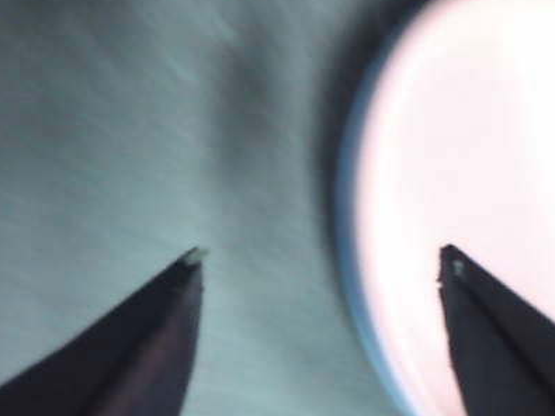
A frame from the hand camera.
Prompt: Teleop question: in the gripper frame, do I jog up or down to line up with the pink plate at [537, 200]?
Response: down

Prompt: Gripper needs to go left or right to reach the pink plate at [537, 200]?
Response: right

